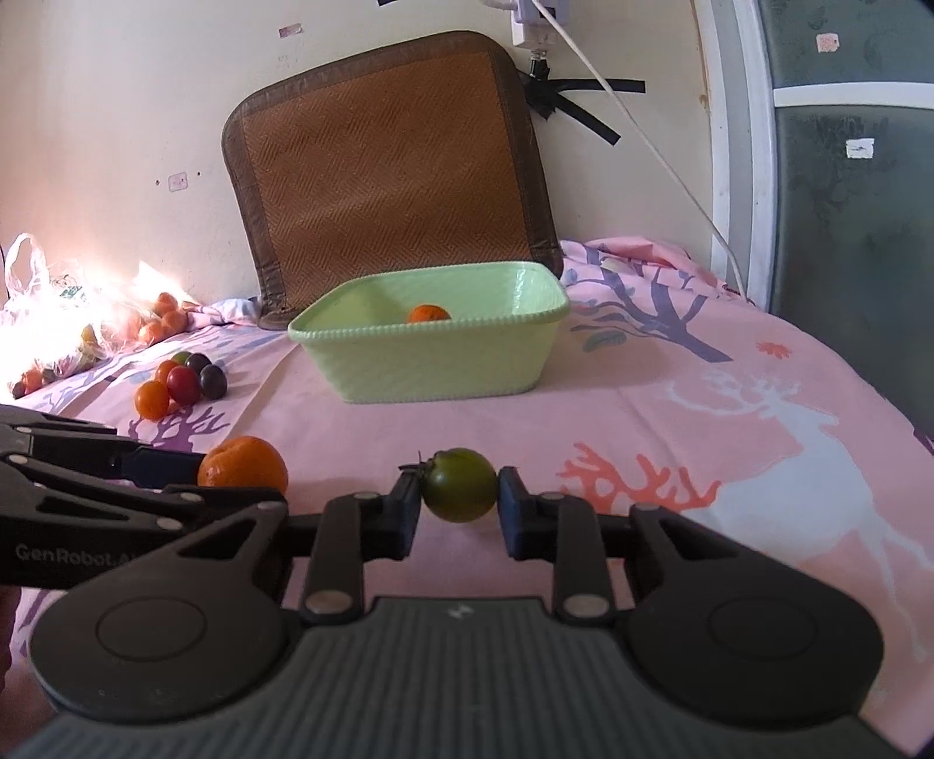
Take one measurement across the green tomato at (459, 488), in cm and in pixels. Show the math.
Actual size ≈ 2.4 cm
Opposite edges: (459, 448), (459, 522)
Apparent size = 522 - 448 = 74 px
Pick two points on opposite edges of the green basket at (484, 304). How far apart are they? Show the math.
Actual size ≈ 14.7 cm
Opposite edges: (300, 343), (558, 324)
Apparent size = √((558 - 300)² + (343 - 324)²) = 259 px
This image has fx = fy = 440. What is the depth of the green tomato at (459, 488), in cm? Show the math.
Depth = focal length · actual size / apparent size = 440 · 2.4 / 74 = 14.3 cm
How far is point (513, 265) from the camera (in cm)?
37.1
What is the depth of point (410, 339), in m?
0.233
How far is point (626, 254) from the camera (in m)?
0.510
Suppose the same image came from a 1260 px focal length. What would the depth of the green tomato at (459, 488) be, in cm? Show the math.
Depth = focal length · actual size / apparent size = 1260 · 2.4 / 74 = 40.9 cm
